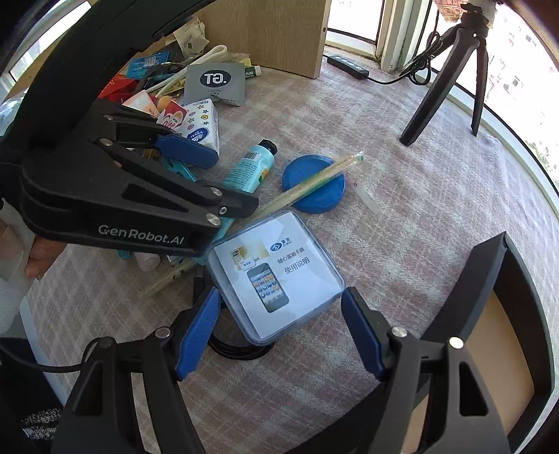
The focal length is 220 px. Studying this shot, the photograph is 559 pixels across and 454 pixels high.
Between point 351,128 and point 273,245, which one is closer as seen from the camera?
point 273,245

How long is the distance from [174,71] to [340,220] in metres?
0.35

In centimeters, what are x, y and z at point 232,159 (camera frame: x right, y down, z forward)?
(-4.5, -6.9, 18.9)

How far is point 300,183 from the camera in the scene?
152 mm

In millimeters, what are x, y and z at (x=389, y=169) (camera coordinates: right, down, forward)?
(101, -58, 176)

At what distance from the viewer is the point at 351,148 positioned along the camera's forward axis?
0.19 meters

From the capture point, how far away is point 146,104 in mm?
165

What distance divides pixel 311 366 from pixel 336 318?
0.131ft

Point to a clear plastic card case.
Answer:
(272, 271)

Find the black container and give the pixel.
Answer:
(506,314)

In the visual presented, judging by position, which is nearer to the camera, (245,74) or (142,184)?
(142,184)

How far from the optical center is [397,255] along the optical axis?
15.1 centimetres

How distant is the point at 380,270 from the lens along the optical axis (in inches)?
5.83

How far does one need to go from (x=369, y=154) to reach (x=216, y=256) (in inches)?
6.35

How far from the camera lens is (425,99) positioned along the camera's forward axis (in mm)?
146

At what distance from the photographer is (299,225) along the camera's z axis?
139 millimetres

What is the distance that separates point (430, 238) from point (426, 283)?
0.130ft

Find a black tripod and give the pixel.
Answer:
[451,77]

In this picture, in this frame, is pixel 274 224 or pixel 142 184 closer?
pixel 142 184

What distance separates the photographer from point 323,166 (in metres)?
0.16
